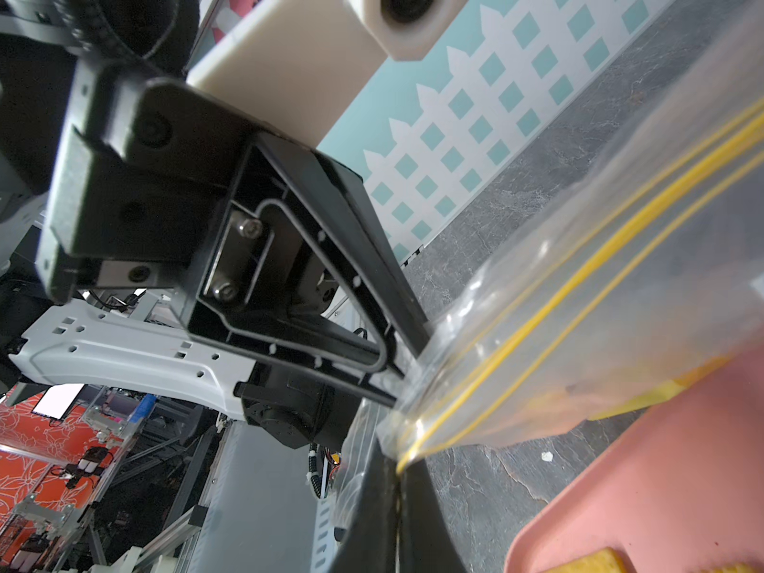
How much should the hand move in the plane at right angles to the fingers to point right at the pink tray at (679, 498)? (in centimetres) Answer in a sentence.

Translate 14.0 centimetres to the right and 7.7 centimetres down.

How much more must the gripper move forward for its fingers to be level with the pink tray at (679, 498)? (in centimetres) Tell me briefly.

Something like 3.7 centimetres.

